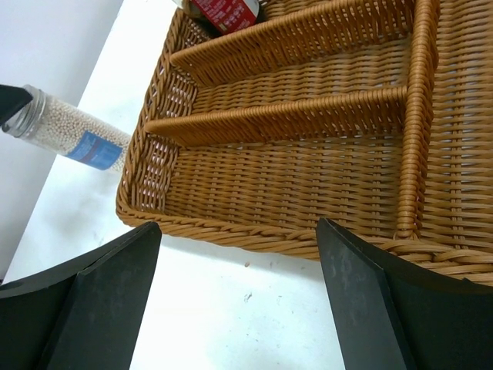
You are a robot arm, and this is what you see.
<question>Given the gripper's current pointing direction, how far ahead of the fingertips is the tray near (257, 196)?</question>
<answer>It's 9.0 centimeters.</answer>
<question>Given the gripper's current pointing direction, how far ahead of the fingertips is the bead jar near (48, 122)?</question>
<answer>It's 17.9 centimeters.</answer>
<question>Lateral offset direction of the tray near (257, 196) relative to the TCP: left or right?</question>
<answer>Right for the tray near (257, 196).</answer>
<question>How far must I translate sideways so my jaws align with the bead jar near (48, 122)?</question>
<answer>Best guess: 20.6 centimeters to the left.</answer>
